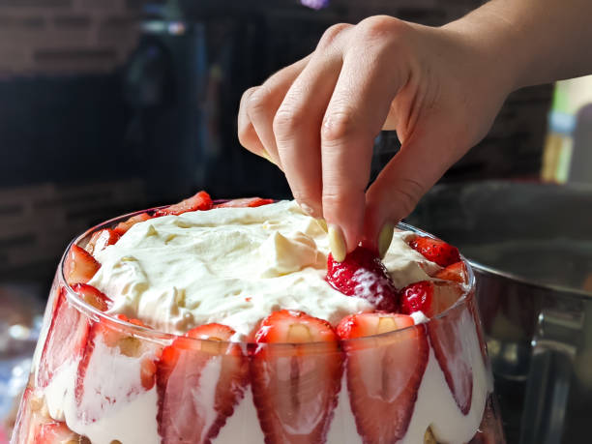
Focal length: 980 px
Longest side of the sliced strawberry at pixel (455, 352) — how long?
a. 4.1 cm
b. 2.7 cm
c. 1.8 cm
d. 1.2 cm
a
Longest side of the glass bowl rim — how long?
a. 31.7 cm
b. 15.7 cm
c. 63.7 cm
b
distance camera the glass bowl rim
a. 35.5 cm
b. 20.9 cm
a
